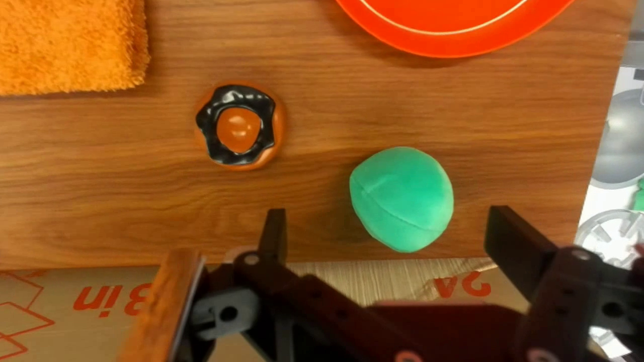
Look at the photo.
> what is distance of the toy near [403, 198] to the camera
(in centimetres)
~22.0 cm
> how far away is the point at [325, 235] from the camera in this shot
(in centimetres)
~28.9 cm
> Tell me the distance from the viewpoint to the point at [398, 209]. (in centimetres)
~22.0 cm
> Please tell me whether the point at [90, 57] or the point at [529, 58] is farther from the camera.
The point at [529, 58]
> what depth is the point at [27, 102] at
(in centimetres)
~24.2 cm
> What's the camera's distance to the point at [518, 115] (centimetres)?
~26.6 cm
